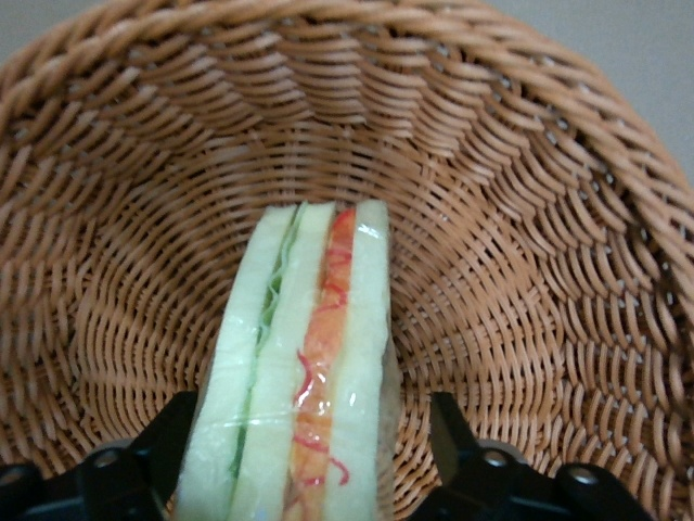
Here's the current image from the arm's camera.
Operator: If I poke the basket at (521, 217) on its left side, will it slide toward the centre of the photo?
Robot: no
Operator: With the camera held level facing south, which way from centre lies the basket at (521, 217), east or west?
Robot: west
